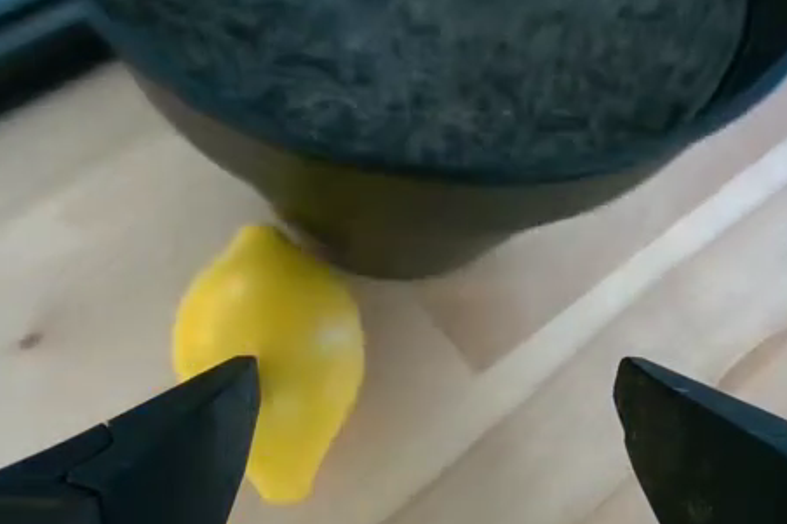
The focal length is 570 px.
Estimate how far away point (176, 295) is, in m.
0.166
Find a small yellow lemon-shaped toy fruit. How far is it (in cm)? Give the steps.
Pixel: (267, 307)
Edge pixels: (214, 262), (333, 436)
Apparent size = √((333 − 214)² + (436 − 262)²) = 211 px
Real size ≈ 5.2 cm
Depth = focal length × real size ÷ apparent size = 570 × 5.2 ÷ 211 = 14.0 cm
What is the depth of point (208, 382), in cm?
9.3
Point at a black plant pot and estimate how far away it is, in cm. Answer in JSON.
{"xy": [397, 218], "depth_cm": 8.3}
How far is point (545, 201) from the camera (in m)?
0.074
